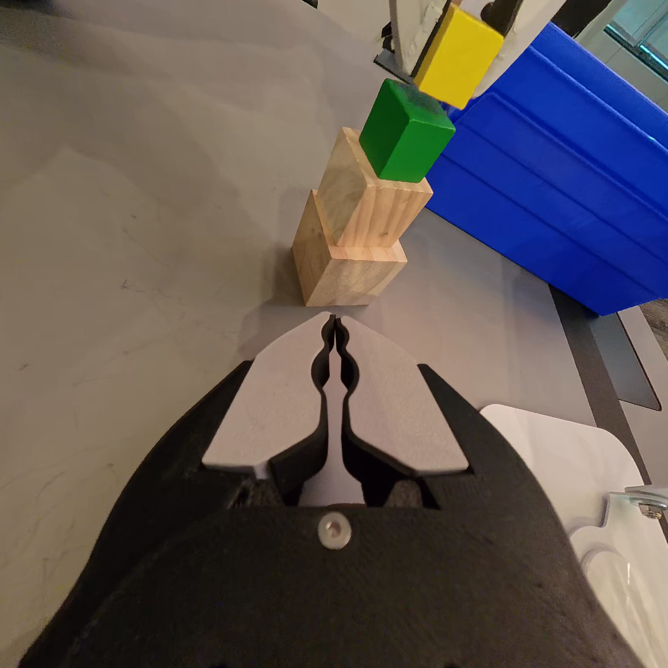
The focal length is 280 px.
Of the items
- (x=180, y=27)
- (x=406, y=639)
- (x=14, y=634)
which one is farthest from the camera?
(x=180, y=27)

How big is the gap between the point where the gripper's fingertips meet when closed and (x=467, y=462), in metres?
0.09

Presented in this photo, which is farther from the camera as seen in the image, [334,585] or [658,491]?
[658,491]

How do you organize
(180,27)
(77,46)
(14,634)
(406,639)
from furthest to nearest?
(180,27)
(77,46)
(14,634)
(406,639)

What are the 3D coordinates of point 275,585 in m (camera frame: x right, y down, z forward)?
(-0.009, 0.039, 0.044)

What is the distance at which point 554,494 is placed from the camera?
0.622 feet

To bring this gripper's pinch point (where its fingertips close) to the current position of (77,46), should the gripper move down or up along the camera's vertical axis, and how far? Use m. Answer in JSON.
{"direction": "up", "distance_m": 0.207}

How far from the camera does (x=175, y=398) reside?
0.14 m

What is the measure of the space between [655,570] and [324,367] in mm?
279

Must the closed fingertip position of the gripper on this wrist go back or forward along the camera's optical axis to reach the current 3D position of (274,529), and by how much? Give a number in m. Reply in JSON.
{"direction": "back", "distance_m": 0.095}

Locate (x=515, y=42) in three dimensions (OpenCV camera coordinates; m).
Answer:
(0.061, -0.098, 0.094)

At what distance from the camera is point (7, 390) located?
11.5cm

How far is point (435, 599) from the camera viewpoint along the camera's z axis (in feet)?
0.14

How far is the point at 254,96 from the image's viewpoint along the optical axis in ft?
0.87

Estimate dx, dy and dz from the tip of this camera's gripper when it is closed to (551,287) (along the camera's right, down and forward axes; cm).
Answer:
(24.5, -4.5, 17.1)

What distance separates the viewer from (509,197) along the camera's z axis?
0.25 m

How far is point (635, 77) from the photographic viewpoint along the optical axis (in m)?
3.31

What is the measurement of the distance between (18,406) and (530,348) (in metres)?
0.34

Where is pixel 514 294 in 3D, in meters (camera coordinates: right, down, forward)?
(0.182, -0.040, 0.283)

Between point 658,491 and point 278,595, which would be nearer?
point 278,595

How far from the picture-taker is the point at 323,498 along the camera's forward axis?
0.14 metres

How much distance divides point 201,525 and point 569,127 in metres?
0.31

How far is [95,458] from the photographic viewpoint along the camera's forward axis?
116 mm

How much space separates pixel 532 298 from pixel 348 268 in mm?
241

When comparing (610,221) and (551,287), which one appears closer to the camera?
(610,221)

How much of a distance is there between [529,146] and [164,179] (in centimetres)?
27.0

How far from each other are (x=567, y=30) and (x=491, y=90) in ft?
3.19
